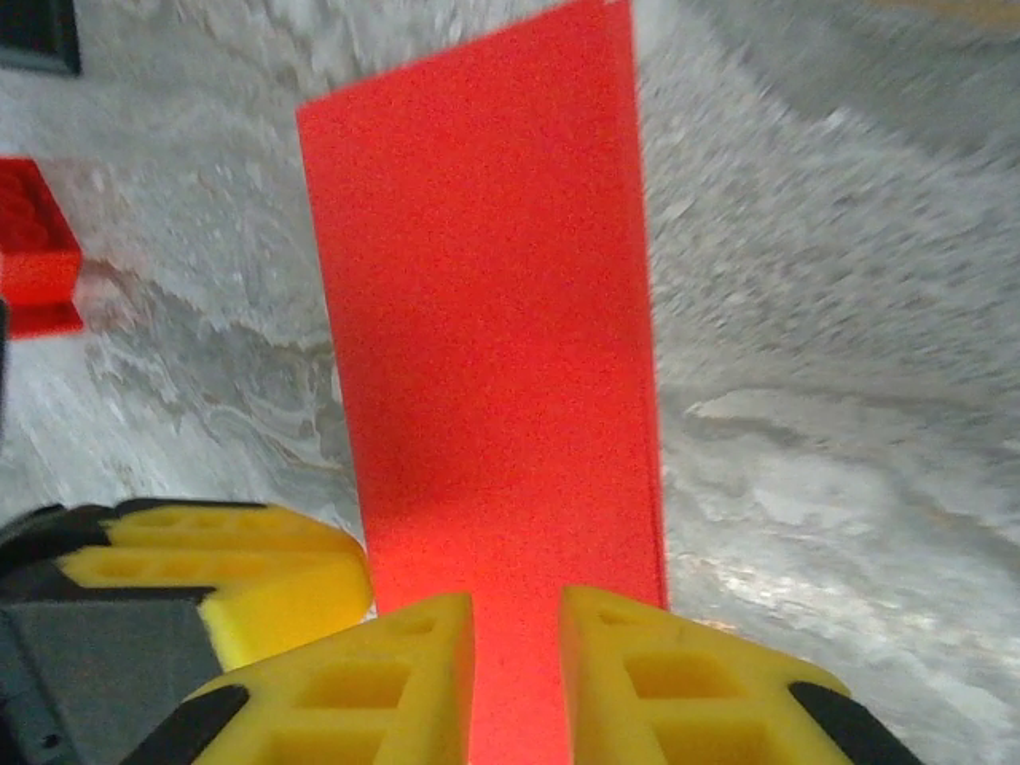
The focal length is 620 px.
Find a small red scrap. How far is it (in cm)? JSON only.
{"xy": [35, 263], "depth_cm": 29.1}
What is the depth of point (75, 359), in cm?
34.0
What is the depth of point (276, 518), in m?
0.17
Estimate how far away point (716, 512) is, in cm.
12.8
